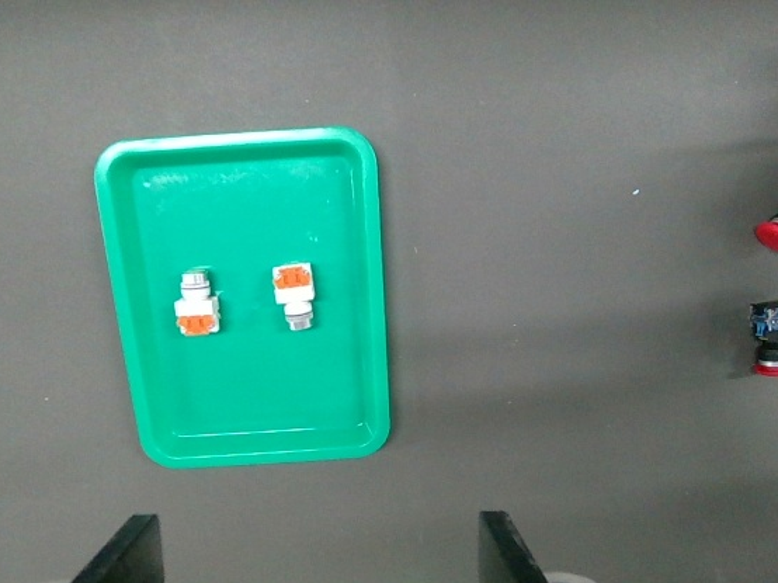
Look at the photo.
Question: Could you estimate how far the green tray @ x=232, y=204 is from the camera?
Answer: 0.536 m

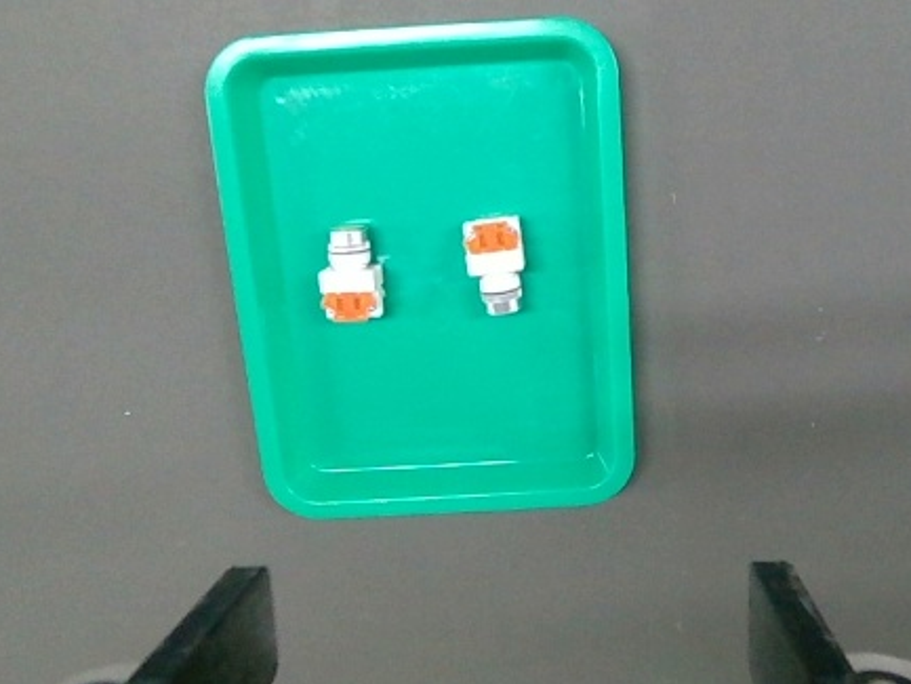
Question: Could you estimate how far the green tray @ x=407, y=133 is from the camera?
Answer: 0.548 m

